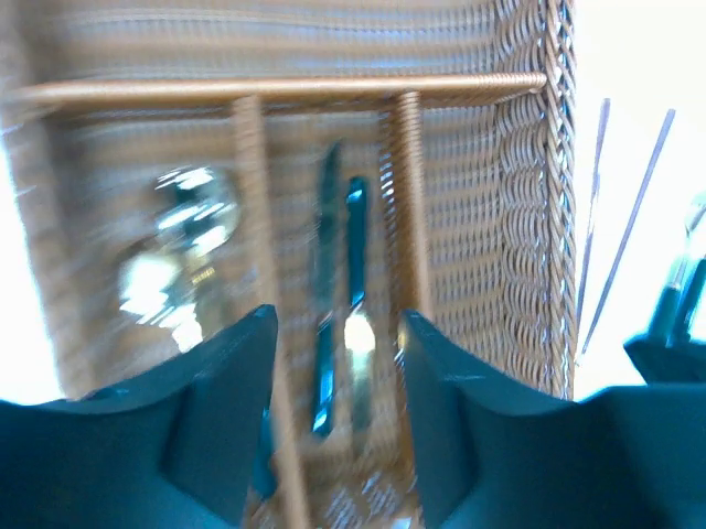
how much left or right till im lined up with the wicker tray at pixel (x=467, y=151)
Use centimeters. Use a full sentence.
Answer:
The sideways correction needed to align the end effector with the wicker tray is 8.3 cm right.
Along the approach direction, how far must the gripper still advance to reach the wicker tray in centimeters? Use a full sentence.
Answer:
The remaining forward travel before the fingers are even with the wicker tray is 17.0 cm.
